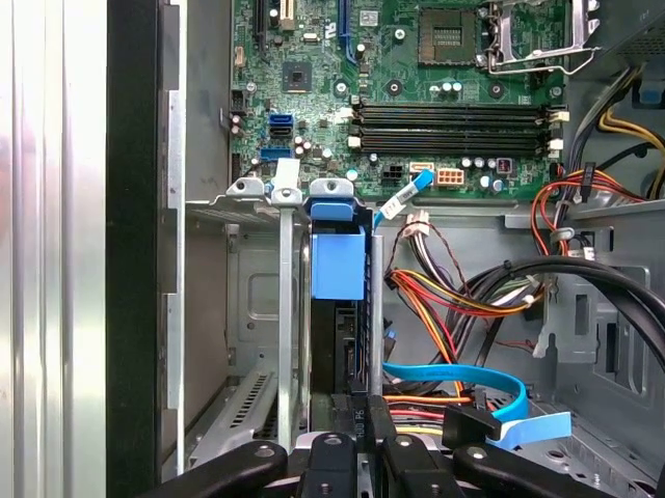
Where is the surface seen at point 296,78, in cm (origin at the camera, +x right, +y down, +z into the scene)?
(-2.6, -12.9, 30.0)

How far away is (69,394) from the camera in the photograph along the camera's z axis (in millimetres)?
327

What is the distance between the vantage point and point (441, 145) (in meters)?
0.30

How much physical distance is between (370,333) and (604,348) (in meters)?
0.23

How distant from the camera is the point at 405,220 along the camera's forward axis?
31.1 cm

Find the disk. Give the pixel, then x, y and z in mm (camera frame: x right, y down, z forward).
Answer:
(339,310), at (3, 23, 169)

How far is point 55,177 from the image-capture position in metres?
0.32

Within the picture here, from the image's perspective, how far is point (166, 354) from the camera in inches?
6.06

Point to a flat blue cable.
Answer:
(488, 376)

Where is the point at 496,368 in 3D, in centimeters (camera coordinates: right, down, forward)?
(12.7, 8.9, 31.8)

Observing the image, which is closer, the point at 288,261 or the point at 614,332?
the point at 288,261

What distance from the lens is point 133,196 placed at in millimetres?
148

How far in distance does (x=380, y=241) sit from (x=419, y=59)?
0.628 ft

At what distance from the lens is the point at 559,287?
0.856 feet

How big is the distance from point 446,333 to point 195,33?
0.23 m

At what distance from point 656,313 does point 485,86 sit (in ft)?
0.62

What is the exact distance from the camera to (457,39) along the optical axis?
299 millimetres

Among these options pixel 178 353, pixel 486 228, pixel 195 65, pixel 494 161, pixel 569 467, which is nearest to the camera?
pixel 178 353

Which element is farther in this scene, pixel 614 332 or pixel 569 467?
pixel 614 332
